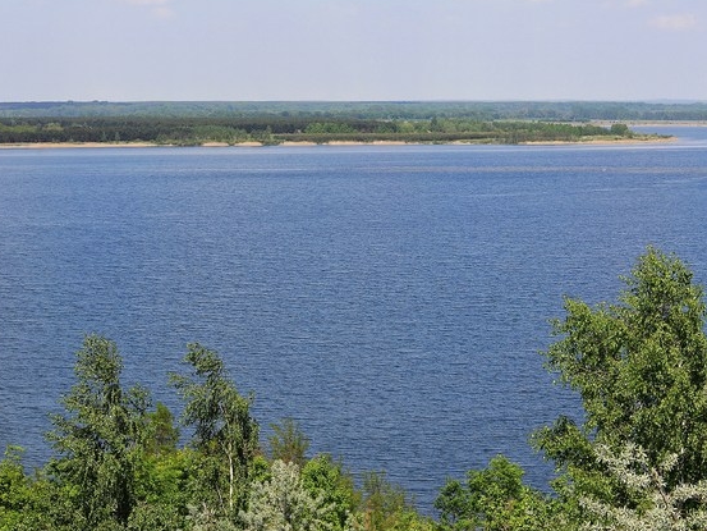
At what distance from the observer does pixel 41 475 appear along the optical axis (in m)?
36.4

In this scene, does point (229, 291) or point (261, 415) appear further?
point (229, 291)

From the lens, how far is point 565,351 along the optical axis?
23869mm

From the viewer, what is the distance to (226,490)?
3191 centimetres

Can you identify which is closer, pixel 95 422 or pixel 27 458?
pixel 95 422

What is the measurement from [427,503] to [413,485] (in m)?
1.32

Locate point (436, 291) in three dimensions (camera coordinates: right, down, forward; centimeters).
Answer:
(264, 81, 7221)

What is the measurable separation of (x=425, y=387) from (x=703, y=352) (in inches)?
1044

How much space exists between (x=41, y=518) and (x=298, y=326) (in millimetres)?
31357

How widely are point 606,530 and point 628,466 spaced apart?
2.16 ft

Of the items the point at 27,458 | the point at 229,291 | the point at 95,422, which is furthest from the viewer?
the point at 229,291

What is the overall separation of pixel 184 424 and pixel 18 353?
22.2 metres

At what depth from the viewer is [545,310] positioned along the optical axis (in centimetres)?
6614

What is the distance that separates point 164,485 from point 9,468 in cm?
274

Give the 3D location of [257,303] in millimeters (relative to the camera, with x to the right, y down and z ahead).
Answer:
(-2867, 1158, 69307)

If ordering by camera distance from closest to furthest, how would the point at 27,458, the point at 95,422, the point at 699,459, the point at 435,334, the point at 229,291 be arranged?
the point at 699,459 < the point at 95,422 < the point at 27,458 < the point at 435,334 < the point at 229,291

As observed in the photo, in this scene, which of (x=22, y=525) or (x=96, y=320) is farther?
(x=96, y=320)

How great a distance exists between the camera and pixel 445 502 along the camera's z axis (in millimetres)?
33922

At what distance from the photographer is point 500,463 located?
32.7 m

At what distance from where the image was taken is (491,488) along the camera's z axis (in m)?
32.0

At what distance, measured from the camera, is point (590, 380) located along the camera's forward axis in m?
23.1

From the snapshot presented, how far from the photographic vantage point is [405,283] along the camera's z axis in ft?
247

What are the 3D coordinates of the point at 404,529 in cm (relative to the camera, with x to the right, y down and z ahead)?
(72, 364, 3165)
